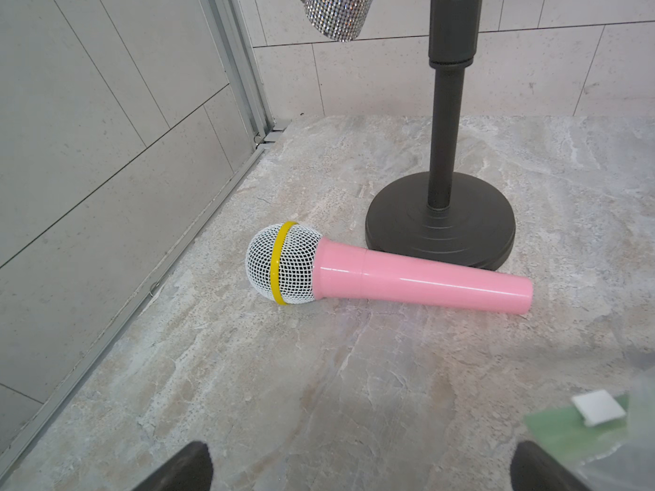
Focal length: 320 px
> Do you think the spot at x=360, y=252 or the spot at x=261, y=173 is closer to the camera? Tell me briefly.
The spot at x=360, y=252, I think.
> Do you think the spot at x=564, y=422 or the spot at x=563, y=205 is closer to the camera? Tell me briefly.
The spot at x=564, y=422, I think.
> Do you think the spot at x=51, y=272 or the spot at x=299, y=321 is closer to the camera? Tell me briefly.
The spot at x=299, y=321, I think.
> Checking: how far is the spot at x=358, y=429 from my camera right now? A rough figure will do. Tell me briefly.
Maybe 6 in.
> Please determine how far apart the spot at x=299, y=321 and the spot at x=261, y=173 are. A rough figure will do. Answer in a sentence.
It's about 7 in.
